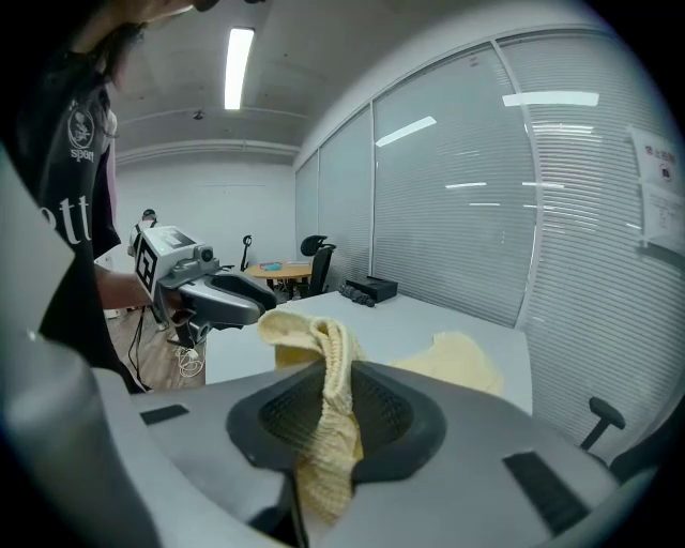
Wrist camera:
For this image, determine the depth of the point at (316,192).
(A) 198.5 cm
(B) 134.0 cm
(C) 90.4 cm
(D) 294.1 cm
A

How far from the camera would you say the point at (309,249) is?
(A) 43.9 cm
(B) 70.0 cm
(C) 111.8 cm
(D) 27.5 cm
C

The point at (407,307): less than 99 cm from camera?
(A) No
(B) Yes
B

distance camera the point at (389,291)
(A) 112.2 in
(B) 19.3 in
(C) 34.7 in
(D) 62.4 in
C

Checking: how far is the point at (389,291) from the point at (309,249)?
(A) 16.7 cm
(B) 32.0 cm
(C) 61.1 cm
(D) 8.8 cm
C

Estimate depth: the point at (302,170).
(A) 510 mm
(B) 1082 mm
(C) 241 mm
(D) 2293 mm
D

